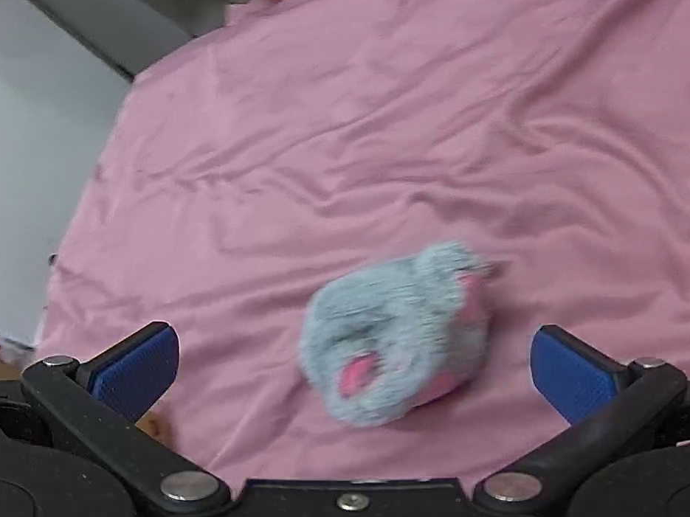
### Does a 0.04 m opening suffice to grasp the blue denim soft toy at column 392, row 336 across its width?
No

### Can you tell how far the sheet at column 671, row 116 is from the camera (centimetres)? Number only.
27.1

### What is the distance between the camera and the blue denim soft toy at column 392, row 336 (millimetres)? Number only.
249

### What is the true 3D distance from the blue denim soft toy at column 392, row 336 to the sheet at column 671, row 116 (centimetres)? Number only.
19.5

